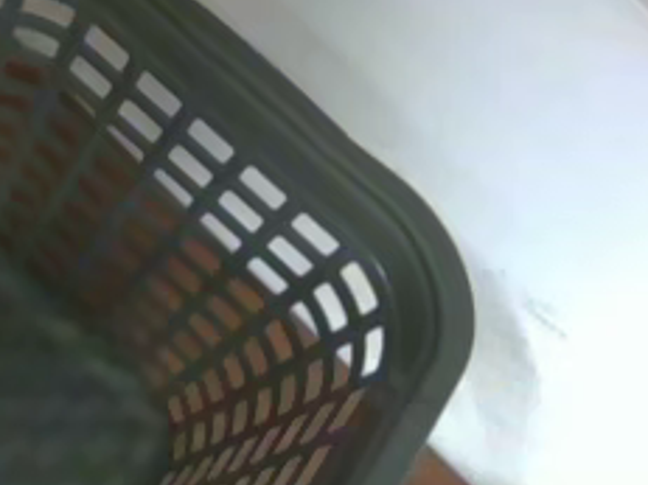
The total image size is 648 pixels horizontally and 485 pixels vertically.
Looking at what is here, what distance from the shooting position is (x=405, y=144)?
0.605m

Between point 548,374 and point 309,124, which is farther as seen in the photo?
point 548,374

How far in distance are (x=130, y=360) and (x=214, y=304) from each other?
9.2 cm

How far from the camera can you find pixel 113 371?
59.3 cm

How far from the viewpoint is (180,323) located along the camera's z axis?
544mm

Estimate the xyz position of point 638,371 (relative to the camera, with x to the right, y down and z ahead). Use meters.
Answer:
(0.198, 0.083, 0.623)

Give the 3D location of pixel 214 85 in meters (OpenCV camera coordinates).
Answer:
(-0.053, -0.075, 0.435)

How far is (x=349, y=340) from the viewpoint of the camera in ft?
1.497

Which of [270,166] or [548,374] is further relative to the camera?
[548,374]

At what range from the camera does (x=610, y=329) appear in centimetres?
61.3

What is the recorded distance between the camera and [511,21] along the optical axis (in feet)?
1.711

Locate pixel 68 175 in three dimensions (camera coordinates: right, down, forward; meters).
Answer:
(-0.145, -0.038, 0.504)

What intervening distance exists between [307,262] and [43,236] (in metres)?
0.184

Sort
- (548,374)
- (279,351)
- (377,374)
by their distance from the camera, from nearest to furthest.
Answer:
(377,374), (279,351), (548,374)

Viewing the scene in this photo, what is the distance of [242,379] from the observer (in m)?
0.544

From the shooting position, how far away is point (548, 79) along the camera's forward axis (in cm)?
53.1

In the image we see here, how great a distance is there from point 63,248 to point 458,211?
0.257m

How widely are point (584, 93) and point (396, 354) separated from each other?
200 mm

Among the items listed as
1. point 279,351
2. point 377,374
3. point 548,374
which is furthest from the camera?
point 548,374

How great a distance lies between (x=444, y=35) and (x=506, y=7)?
0.041 metres

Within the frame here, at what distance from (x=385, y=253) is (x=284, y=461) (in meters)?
0.107

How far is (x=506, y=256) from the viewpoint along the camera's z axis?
0.618 metres
